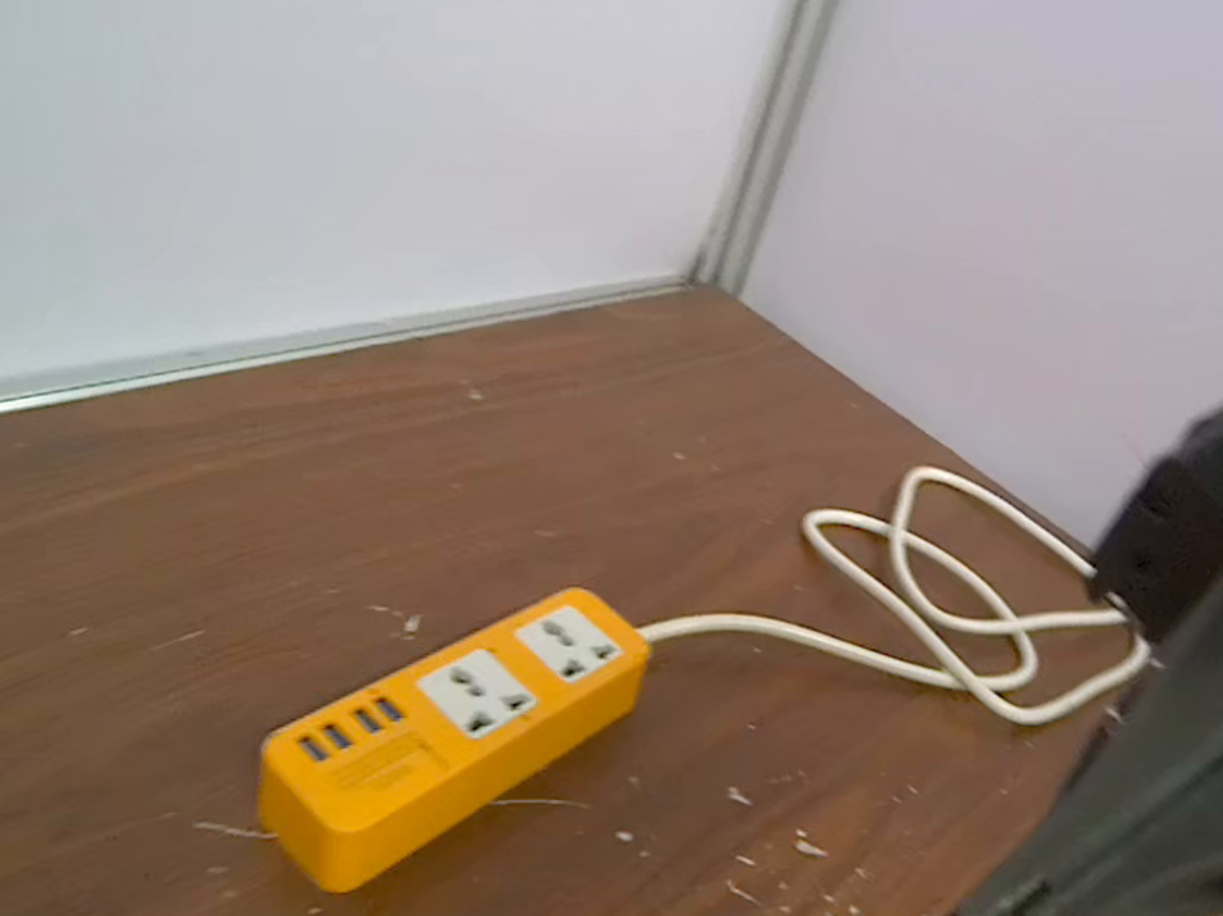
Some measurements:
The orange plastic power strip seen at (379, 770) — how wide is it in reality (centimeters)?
around 5.5 cm

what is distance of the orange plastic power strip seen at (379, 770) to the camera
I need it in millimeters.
around 351 mm

